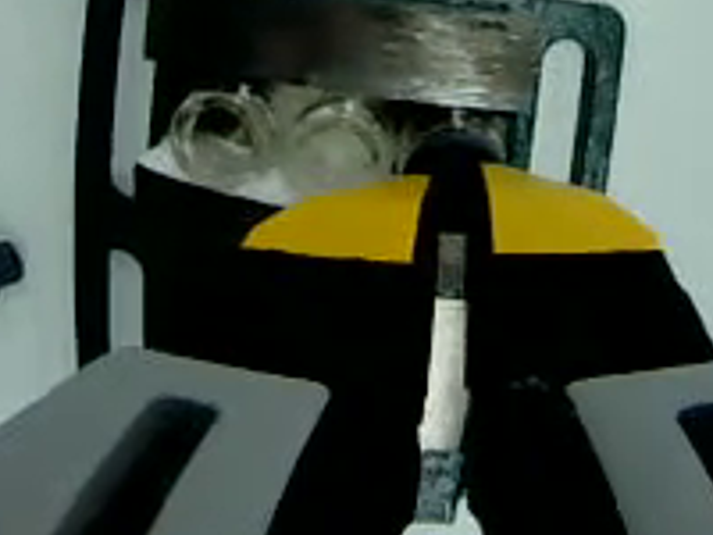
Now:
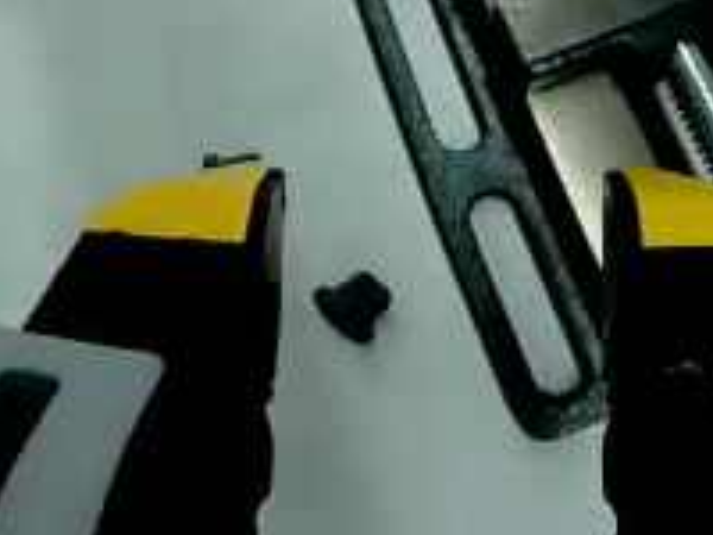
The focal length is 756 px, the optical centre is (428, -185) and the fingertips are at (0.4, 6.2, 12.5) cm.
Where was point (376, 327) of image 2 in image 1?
[4, 289]
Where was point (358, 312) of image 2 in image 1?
out of view
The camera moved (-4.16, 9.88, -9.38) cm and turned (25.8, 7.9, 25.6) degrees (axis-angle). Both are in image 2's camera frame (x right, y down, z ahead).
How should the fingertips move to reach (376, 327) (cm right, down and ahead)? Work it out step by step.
In image 1: (4, 289)
Lens distortion: too large to triangulate
Estimated depth ≈ 16.0 cm
Right of the camera ≈ -1.3 cm
Down from the camera ≈ 13.0 cm
From the fingertips = (right, down, depth) - fingertips = (-1.3, 13.0, 16.0) - (0.4, 6.2, 12.5) = (-1.7, 6.8, 3.5) cm
Between the fingers? no
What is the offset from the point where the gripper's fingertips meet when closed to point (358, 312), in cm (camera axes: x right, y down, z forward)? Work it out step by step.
In image 1: out of view, so can't triangulate
Estimated depth ≈ 15.4 cm
Right of the camera ≈ -1.7 cm
Down from the camera ≈ 12.0 cm
From the fingertips = (right, down, depth) - fingertips = (-1.7, 12.0, 15.4) - (0.4, 6.2, 12.5) = (-2.1, 5.8, 2.9) cm
Between the fingers? no
